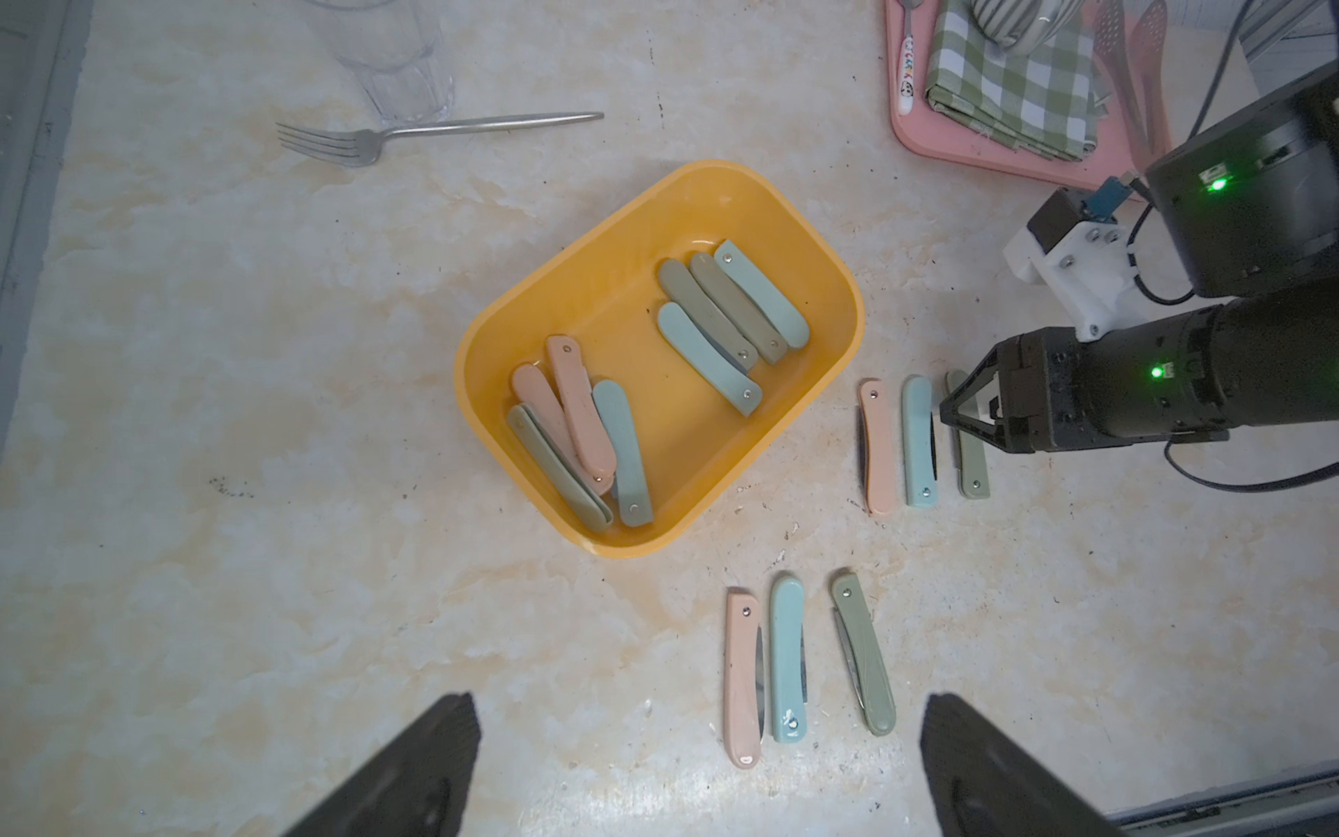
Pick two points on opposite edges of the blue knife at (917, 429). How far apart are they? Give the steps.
True size ≈ 9.7 cm
Endpoints: (915, 375), (922, 507)
Size in pixels = √((922 - 915)² + (507 - 375)²) = 132 px
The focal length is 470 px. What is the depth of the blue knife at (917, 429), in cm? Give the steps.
Distance from the camera = focal length · true size / size in pixels = 470 · 9.7 / 132 = 34.5 cm
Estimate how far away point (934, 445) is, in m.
0.363
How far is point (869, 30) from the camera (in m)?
0.459
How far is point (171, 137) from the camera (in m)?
0.318
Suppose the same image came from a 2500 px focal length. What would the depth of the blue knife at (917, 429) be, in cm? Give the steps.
Distance from the camera = focal length · true size / size in pixels = 2500 · 9.7 / 132 = 183.7 cm
